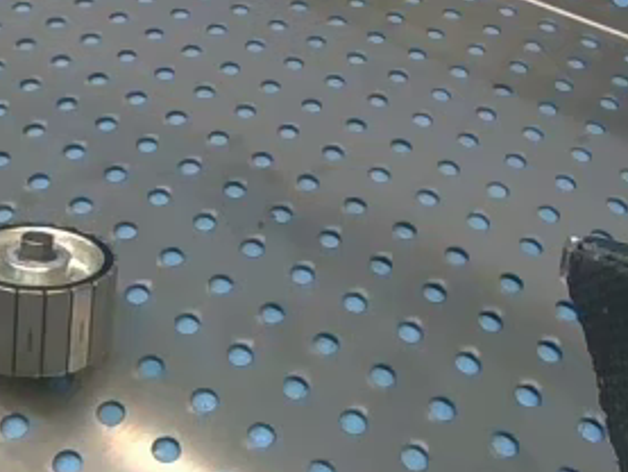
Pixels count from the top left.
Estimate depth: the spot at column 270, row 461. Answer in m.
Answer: about 0.218 m
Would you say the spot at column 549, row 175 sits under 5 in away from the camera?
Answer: no
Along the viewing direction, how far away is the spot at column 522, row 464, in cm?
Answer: about 23.3 cm
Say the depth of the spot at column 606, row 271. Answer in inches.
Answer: about 4.0 in
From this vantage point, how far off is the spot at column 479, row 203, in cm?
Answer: about 29.4 cm
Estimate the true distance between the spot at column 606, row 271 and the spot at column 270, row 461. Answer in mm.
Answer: about 133 mm
